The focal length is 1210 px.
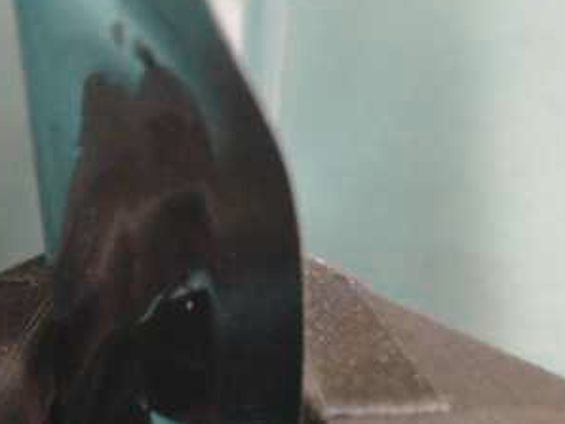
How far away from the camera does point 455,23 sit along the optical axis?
18.3 centimetres

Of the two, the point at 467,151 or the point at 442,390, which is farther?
the point at 467,151

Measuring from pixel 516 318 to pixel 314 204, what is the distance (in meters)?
0.033

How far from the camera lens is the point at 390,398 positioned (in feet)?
0.337

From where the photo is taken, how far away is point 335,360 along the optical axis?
0.111m

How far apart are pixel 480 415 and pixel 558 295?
79mm

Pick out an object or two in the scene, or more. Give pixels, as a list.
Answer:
- bag (185,204)

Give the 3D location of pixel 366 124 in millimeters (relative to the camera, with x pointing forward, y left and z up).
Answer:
(177, -12, 13)

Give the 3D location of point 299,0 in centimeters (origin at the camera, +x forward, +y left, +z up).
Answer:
(17.9, -0.3, 3.1)

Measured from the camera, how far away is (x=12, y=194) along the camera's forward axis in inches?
6.49

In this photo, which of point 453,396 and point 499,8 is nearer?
point 453,396

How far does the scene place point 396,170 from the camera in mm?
176

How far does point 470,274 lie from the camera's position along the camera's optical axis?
0.174 meters

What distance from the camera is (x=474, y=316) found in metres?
0.172

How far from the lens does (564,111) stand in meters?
0.183

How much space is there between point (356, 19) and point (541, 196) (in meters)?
0.037

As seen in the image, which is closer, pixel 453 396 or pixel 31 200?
pixel 453 396
